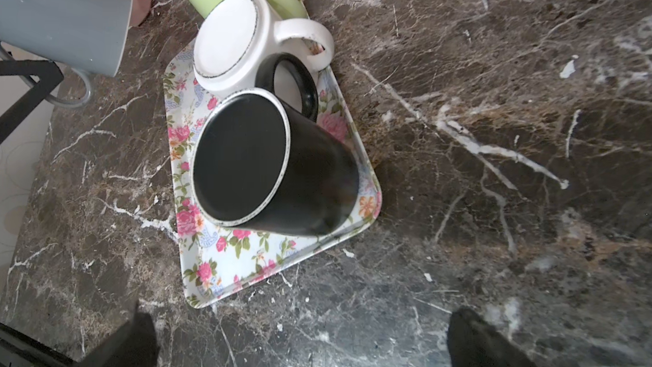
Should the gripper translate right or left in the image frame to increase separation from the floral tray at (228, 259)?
Right

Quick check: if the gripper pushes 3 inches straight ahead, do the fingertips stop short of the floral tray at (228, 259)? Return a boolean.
True

